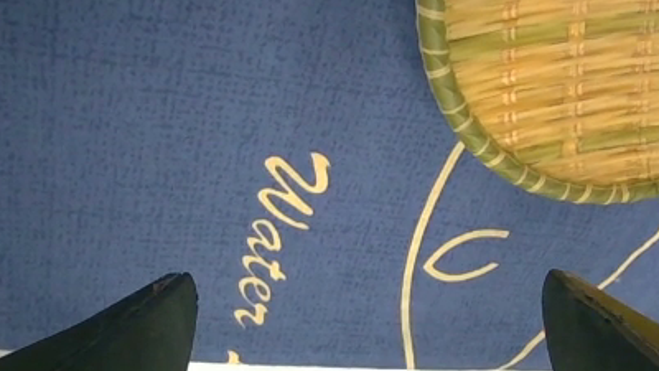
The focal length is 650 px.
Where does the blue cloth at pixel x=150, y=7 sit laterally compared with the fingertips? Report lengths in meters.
Should be 0.068 m to the left.
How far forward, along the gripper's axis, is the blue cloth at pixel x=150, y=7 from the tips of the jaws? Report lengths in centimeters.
9.4 cm or so.
